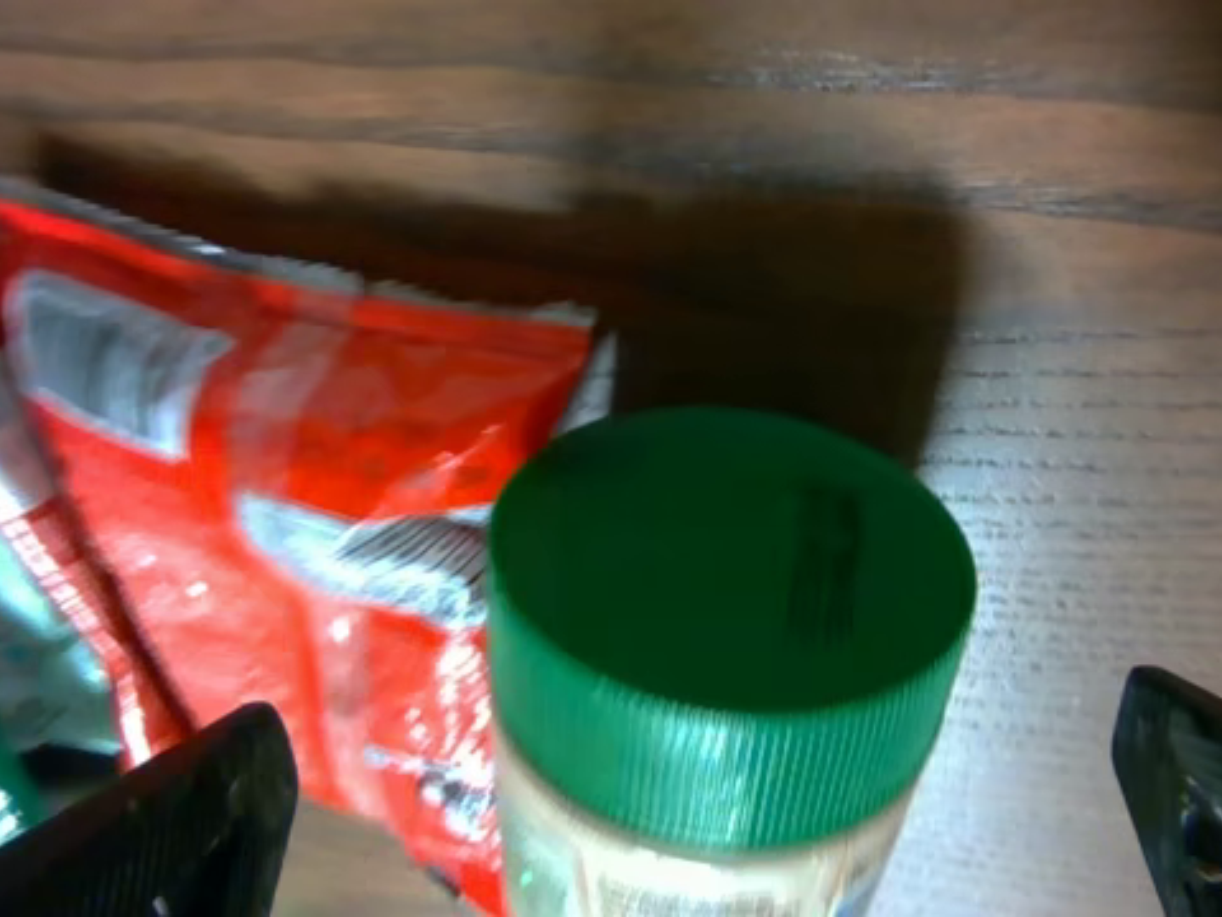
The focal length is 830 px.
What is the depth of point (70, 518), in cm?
14.9
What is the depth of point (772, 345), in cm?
13.6
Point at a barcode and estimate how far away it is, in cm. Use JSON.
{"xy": [115, 360], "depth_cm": 13.0}
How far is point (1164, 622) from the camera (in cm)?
14.6
